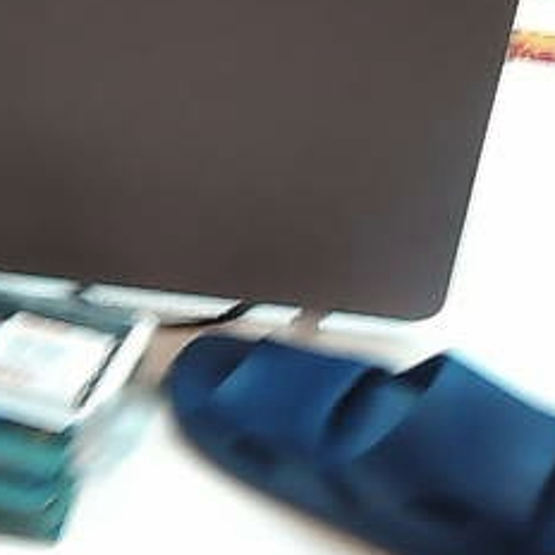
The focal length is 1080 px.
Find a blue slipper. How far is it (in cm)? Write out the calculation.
Position in the image: (431, 462)
Edge pixels: (364, 536), (451, 357)
Span in pixels = √((451 − 364)² + (536 − 357)²) = 199 px
Real span ≈ 12.5 cm
Depth = focal length × real span / span in pixels = 1080 × 12.5 / 199 = 67.8 cm
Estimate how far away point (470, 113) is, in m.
0.693
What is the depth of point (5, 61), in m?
0.692
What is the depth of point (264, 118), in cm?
70.5
